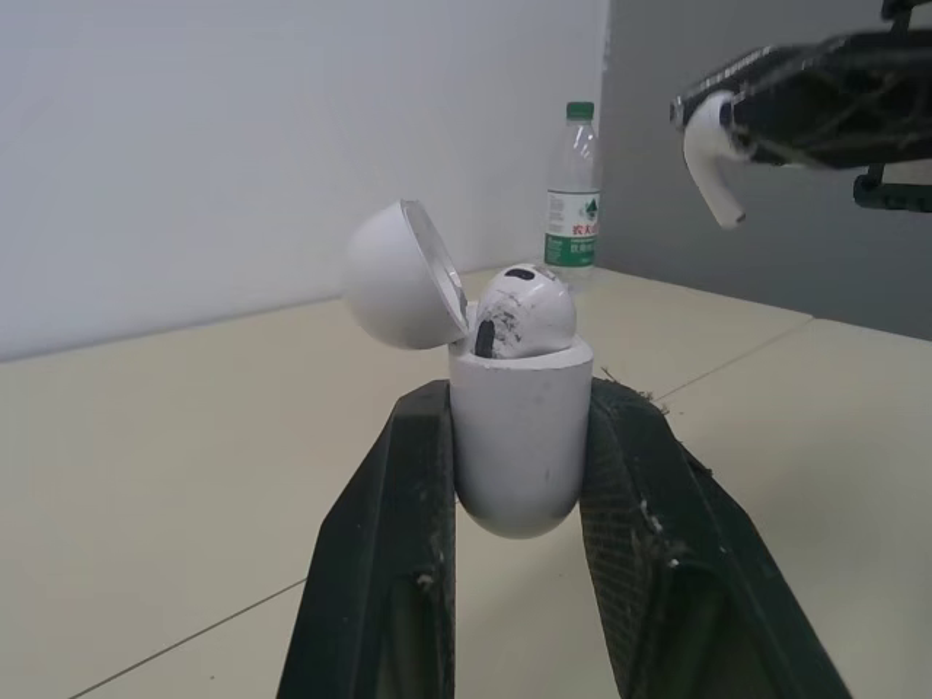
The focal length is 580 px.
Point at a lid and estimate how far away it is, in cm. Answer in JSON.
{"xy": [405, 297], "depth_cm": 7.6}
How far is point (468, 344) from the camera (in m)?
0.08
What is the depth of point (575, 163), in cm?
68.6
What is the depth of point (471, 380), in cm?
7.8
